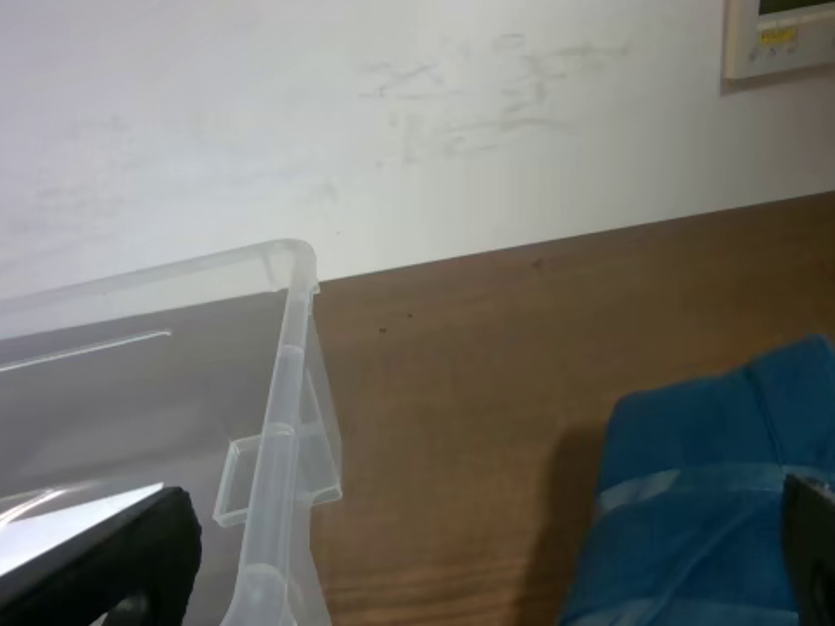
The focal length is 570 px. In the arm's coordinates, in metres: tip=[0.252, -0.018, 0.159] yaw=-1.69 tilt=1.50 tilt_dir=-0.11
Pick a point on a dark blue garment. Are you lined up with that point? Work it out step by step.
Dark blue garment: pixel (731, 470)
Spot straight below the gripper: below the image
Error right in the image: about 0.092 m
Error up in the image: about 0.100 m
Image right, in the arm's axes = (cos(yaw), sin(yaw)) = (cos(-1.69), sin(-1.69)) = (-0.119, -0.993)
Image up, in the arm's axes = (-sin(yaw), cos(yaw)) = (0.993, -0.119)
Move = error right * image right + error up * image up = 0.092 * (-0.119, -0.993) + 0.100 * (0.993, -0.119) = (0.088, -0.103) m
Target = tip + move = (0.252, -0.018) + (0.088, -0.103) = (0.340, -0.121) m
Distance to move = sqrt(0.088^2 + (-0.103)^2) = 0.135 m
Lined up (within 0.02 m)? 0.135 >= 0.02, so no
